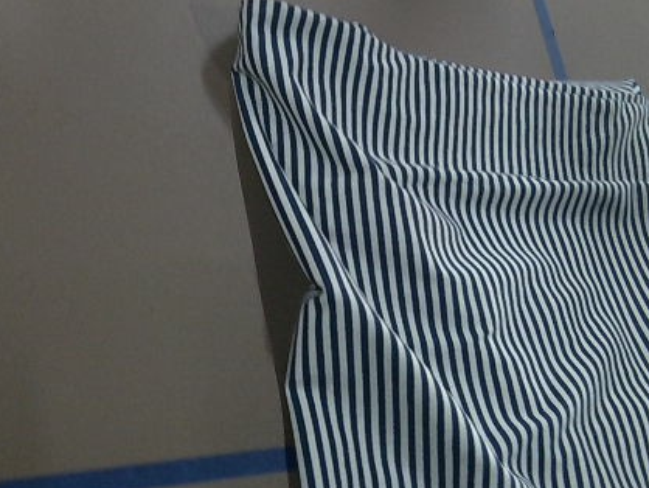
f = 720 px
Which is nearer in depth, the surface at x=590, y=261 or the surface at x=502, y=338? The surface at x=502, y=338
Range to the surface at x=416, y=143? 38.0 centimeters
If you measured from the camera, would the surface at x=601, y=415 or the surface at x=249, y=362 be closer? The surface at x=249, y=362
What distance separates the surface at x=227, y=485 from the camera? 27.8 centimeters
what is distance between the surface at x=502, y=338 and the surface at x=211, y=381 14.9 centimeters
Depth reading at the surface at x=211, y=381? 29.0 centimeters
